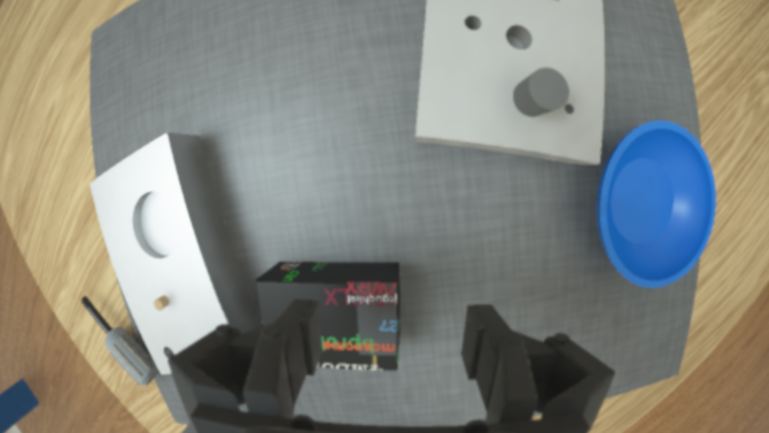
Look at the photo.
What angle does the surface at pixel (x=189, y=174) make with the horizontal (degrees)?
90 degrees
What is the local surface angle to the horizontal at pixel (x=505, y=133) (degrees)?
0 degrees
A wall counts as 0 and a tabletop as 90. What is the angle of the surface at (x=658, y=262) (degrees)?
41 degrees
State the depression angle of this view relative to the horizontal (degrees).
80 degrees
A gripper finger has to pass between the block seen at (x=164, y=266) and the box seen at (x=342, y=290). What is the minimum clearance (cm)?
1.5 cm
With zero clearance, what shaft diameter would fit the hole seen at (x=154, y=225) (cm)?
3.7 cm
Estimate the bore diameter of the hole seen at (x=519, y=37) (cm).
1.2 cm
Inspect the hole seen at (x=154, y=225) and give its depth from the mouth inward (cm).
0.8 cm
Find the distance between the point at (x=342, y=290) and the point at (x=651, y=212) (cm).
18.2 cm
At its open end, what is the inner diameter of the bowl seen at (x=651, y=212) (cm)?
8.4 cm
